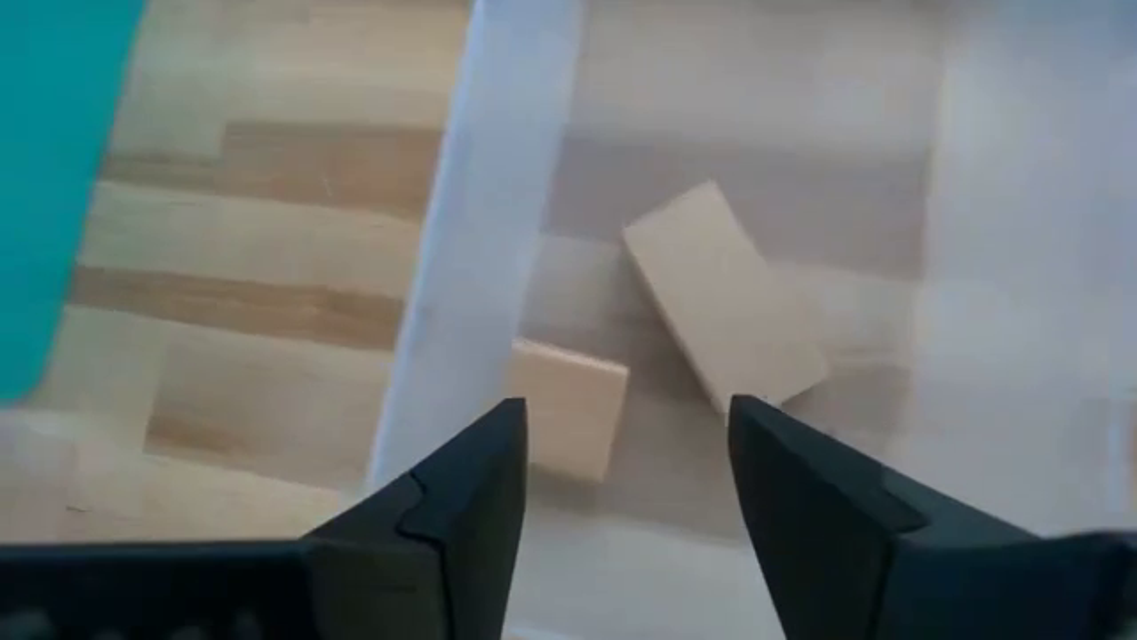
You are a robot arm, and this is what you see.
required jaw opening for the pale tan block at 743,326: 0.032 m.
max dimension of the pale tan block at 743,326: 0.062 m.
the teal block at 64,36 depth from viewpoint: 0.183 m.
